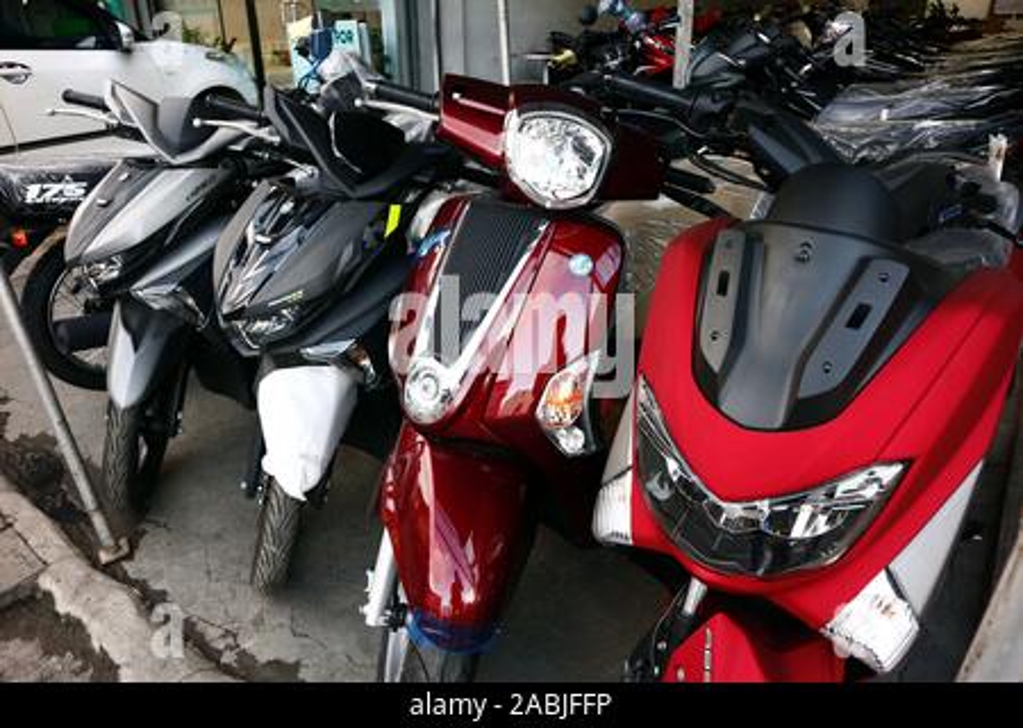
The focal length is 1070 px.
Report the point-to-point distance between the front fork at (383, 590) and the brake lever at (237, 128). Roughly is fine.
=> 1.0 meters
How much farther off is the brake lever at (237, 128) than the handlebar grip at (651, 94)? Roughly is fine.
=> 0.5 meters
Could you estimate how far the spot at pixel (278, 417) is from the camera? Roughly is fine.
=> 1.9 meters
How far is the front fork at (383, 590) from where the picture was taken? Roughly is fine.
=> 1.7 meters
